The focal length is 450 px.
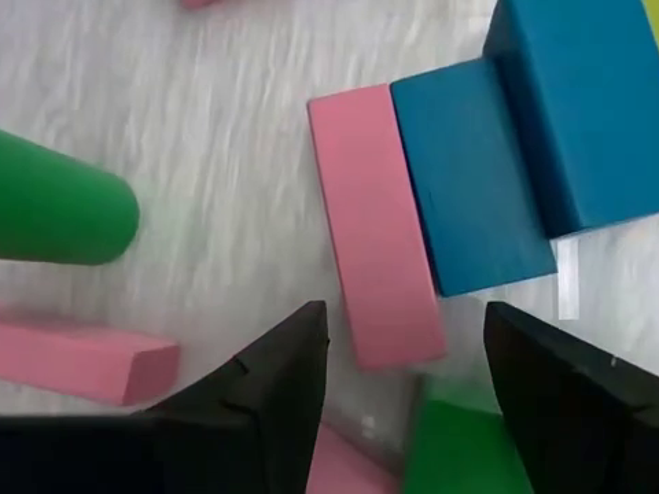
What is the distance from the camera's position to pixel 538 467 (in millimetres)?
78

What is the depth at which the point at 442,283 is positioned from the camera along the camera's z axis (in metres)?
0.113

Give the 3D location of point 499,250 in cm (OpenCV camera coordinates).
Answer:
(4.3, 0.1, 11.0)

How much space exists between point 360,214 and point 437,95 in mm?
38

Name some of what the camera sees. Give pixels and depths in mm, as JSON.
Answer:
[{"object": "pink bar", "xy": [372, 225], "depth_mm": 117}, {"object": "blue block", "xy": [471, 179], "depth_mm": 113}]

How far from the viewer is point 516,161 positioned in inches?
4.36

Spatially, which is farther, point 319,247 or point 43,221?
point 319,247

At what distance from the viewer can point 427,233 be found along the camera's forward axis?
115 millimetres

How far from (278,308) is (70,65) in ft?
0.357

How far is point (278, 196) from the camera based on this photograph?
137 mm

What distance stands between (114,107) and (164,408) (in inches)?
4.78

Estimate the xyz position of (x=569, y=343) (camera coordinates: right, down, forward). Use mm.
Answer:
(43, 17, 77)

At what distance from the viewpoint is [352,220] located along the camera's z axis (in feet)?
0.388

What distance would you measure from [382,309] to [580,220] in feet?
0.168

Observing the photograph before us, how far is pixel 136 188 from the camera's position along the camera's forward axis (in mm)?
146

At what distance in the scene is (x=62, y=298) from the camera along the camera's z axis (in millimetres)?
147

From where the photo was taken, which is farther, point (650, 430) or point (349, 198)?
point (349, 198)

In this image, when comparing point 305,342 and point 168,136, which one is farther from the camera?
point 168,136
